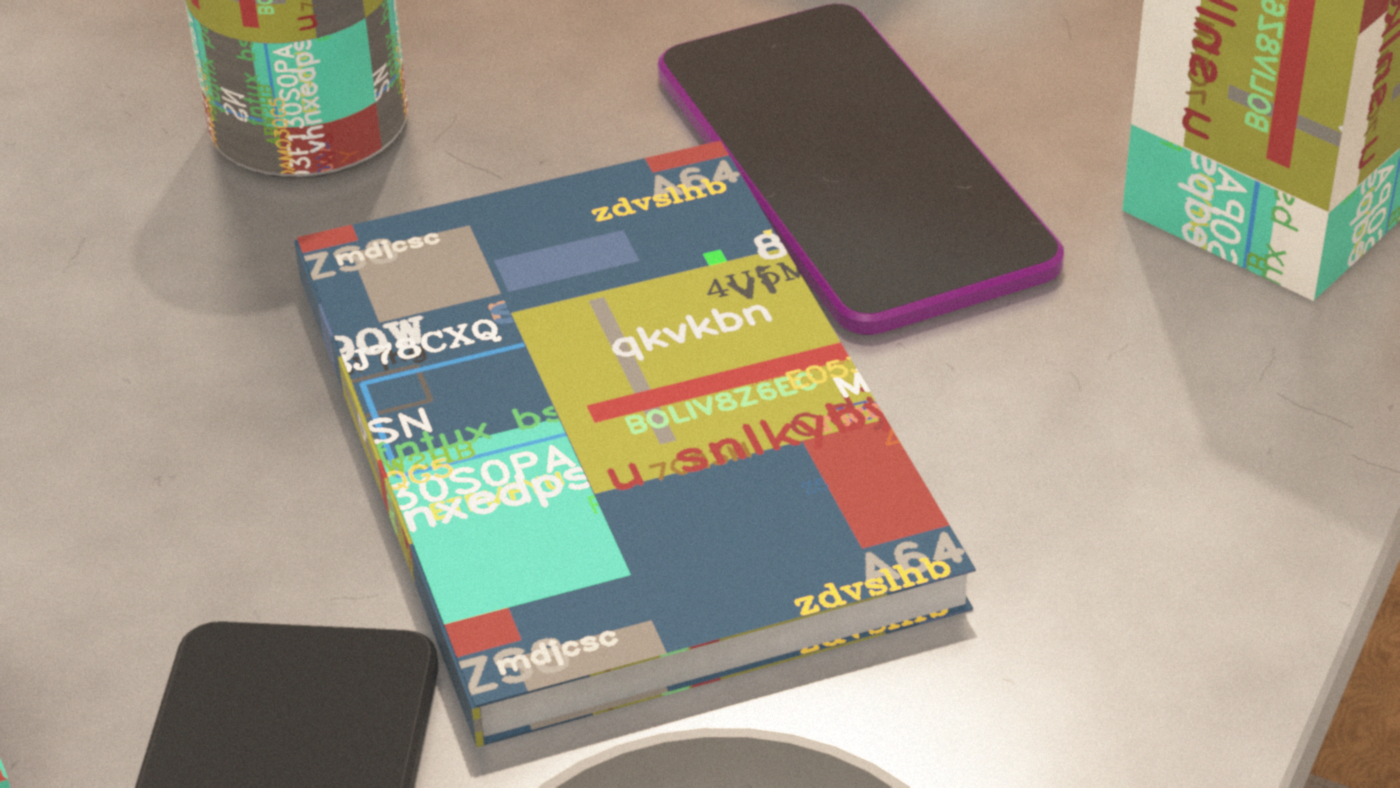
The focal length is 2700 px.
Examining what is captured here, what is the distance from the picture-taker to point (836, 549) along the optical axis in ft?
2.371

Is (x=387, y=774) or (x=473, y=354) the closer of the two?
(x=387, y=774)

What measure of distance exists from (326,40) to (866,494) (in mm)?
235

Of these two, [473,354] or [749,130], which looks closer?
[473,354]

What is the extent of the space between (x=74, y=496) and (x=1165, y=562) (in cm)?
30.7

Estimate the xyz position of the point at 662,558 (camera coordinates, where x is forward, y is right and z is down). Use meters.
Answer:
(0.722, -0.010, 0.044)

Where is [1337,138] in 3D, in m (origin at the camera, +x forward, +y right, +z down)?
(0.778, 0.184, -0.074)

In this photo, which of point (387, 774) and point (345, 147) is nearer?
point (387, 774)

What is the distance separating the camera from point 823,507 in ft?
2.411

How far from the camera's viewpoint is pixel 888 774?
0.632 metres

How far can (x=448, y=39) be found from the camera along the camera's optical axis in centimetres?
93.3

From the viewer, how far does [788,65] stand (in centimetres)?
90.3

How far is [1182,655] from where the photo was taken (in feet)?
2.339

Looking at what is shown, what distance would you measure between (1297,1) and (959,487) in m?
0.167

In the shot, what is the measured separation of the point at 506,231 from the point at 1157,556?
225 mm

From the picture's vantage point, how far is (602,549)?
2.378 feet

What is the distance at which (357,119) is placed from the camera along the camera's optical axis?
0.864 metres

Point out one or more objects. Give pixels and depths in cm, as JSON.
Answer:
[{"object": "phone", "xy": [860, 169], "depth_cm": 85.9}]
